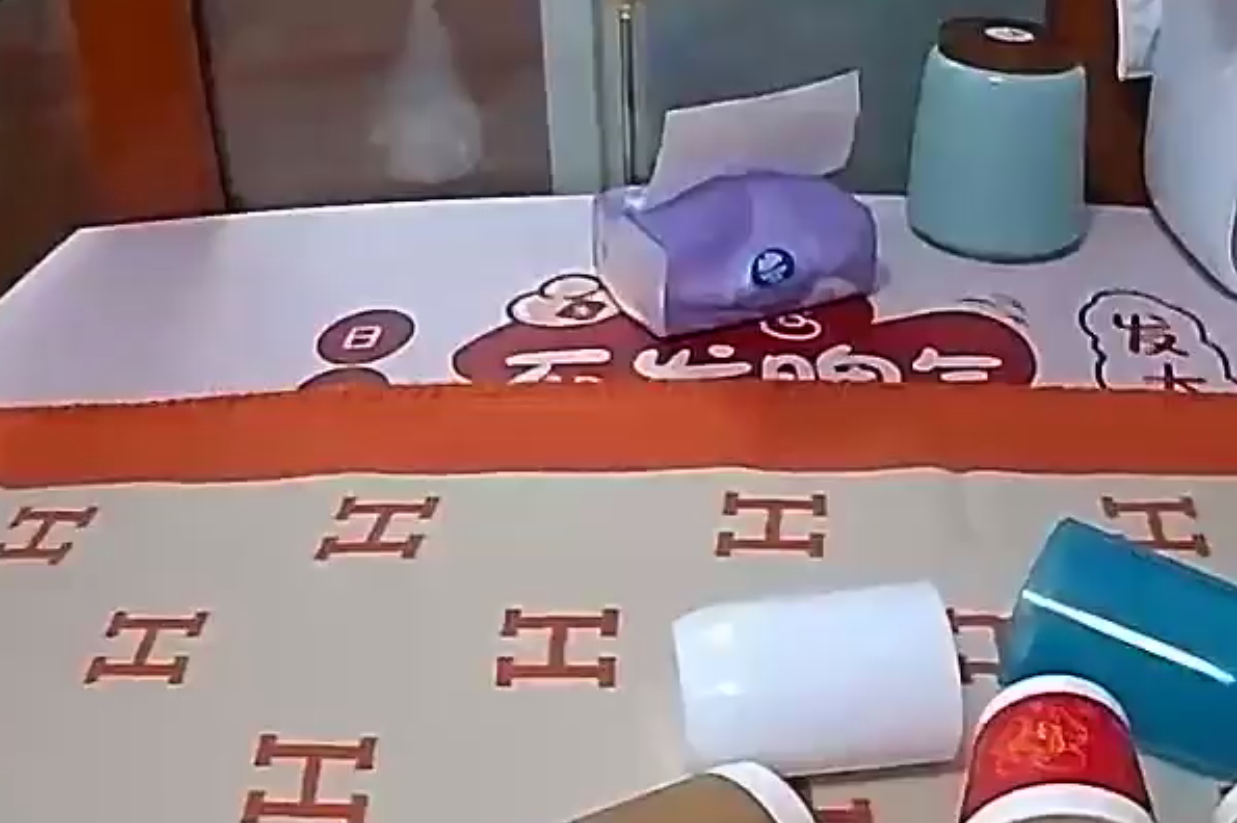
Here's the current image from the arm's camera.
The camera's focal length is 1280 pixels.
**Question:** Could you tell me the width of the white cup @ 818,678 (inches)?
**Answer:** 2.4 inches

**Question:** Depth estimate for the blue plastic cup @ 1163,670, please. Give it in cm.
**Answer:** 41.7 centimetres

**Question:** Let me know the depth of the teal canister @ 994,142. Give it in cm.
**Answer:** 71.1 centimetres

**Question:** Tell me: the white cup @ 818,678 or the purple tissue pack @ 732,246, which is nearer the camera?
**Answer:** The white cup

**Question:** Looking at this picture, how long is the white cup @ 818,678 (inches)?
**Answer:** 3.6 inches

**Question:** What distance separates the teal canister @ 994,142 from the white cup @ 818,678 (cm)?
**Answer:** 44.3 centimetres

